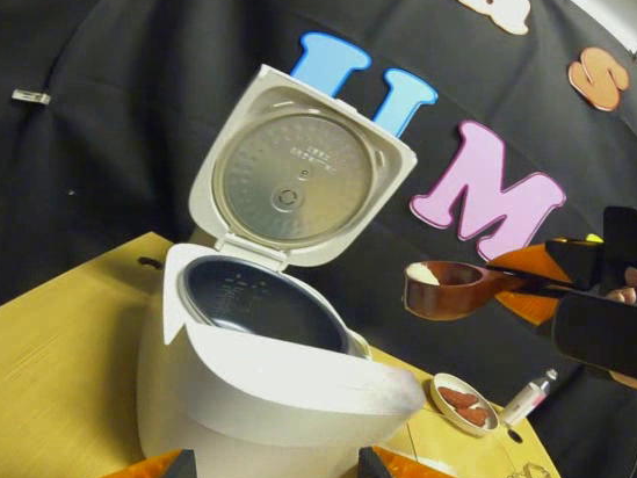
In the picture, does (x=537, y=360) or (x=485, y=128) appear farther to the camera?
(x=537, y=360)

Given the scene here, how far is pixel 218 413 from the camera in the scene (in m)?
0.198

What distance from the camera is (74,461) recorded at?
0.212 metres

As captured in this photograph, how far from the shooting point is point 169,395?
0.694ft

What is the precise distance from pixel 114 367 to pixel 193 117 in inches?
24.29

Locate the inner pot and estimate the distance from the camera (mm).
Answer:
(261, 303), 481 mm

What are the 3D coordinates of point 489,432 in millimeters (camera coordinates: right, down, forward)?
(391, 452, 642)

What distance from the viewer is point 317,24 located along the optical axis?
0.729 m

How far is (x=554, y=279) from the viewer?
364 millimetres

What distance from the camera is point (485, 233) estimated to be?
0.854m

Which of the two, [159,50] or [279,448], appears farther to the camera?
[159,50]

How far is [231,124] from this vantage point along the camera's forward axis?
15.10 inches

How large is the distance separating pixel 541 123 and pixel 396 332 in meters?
0.728

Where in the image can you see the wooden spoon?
(451,288)

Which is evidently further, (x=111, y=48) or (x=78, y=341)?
(x=111, y=48)

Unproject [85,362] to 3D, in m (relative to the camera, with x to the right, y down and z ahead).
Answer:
(-0.260, 0.151, 0.333)

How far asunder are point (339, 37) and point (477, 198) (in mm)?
529

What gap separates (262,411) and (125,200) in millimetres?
734

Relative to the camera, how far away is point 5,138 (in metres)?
0.561
